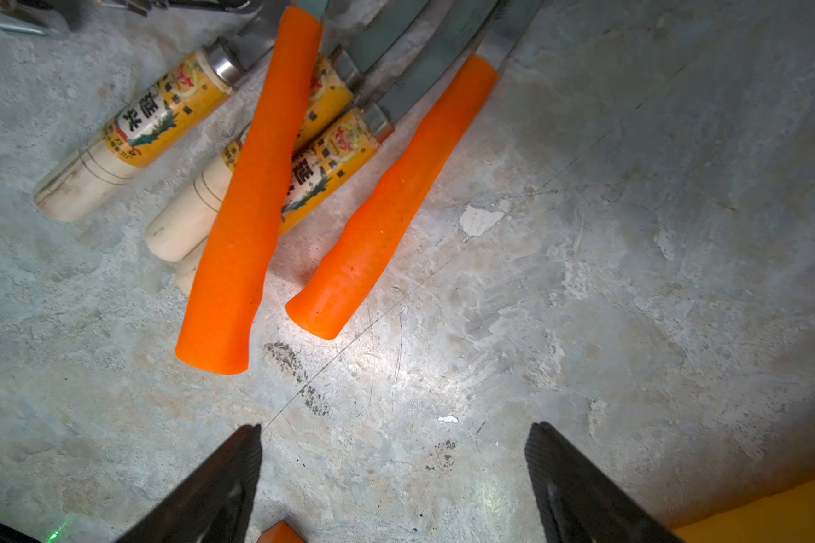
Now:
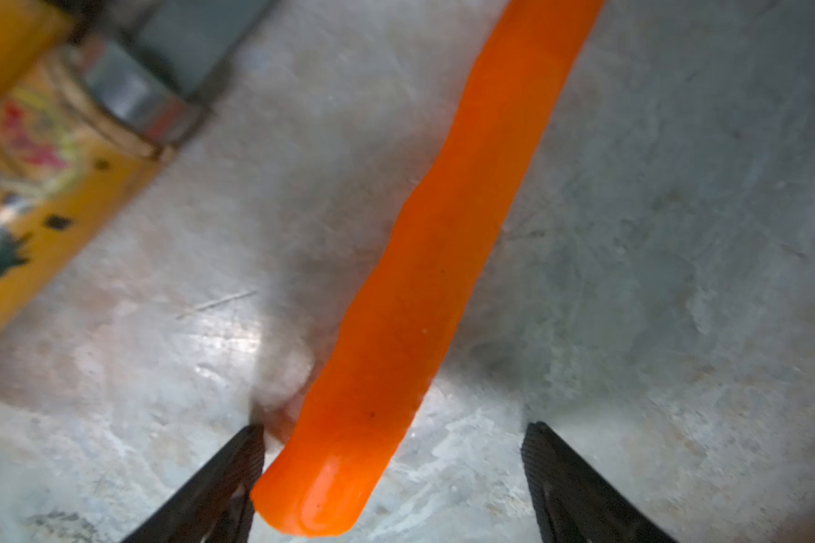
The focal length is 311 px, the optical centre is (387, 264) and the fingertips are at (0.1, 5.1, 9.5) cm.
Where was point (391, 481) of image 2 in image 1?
[462, 347]
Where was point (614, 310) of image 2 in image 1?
[604, 240]
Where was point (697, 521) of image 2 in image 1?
[688, 416]
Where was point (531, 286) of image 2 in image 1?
[551, 222]
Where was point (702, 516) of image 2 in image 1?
[692, 412]
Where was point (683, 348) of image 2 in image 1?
[656, 269]
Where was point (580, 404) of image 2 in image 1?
[586, 304]
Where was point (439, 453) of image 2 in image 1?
[493, 330]
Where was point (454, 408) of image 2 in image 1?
[503, 298]
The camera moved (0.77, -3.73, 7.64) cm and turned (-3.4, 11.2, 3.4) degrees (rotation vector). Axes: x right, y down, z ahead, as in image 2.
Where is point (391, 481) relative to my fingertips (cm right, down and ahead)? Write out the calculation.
Same point in image 1: (462, 347)
Lens distortion: small
Corrected for the turn = (462, 347) rotated by (3.4, -11.2, -3.4) degrees = (403, 323)
Parallax in y = 323 − 481 = -158 px
Pixels from centre = 323 − 264 = 59 px
Depth = (focal length × move down − pixels from centre × move ahead) ÷ parallax = (311 × (-3.73) − 59 × 7.64) ÷ (-158) = (-1160.03 − 450.76) ÷ (-158) = -1610.79 ÷ (-158) = 10.2 cm
Right of the camera ≈ 0.1 cm
Down from the camera ≈ 6.7 cm
Offset = (right, down, depth) − fingertips = (0.1, 6.7, 10.2) − (0.1, 5.1, 9.5) = (0.0, 1.6, 0.7) cm
Between the fingers? maybe
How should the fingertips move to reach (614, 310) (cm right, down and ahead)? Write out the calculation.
Same point in image 1: (604, 240)
Lens distortion: small
Corrected for the turn = (604, 240) rotated by (3.4, -11.2, -3.4) degrees = (523, 215)
Parallax in y = 215 − 310 = -95 px
Pixels from centre = 215 − 264 = -49 px
Depth = (focal length × move down − pixels from centre × move ahead) ÷ parallax = (311 × (-3.73) − (-49) × 7.64) ÷ (-95) = (-1160.03 − (-374.36)) ÷ (-95) = -785.67 ÷ (-95) = 8.3 cm
Right of the camera = (x − centre x) × depth ÷ focal length = (614 − 387) × 8.3 ÷ 311 = 6.1 cm
Down from the camera = (y − centre y) × depth ÷ focal length = (310 − 264) × 8.3 ÷ 311 = 1.2 cm
Offset = (right, down, depth) − fingertips = (6.1, 1.2, 8.3) − (0.1, 5.1, 9.5) = (6.0, -3.9, -1.2) cm
Between the fingers? no
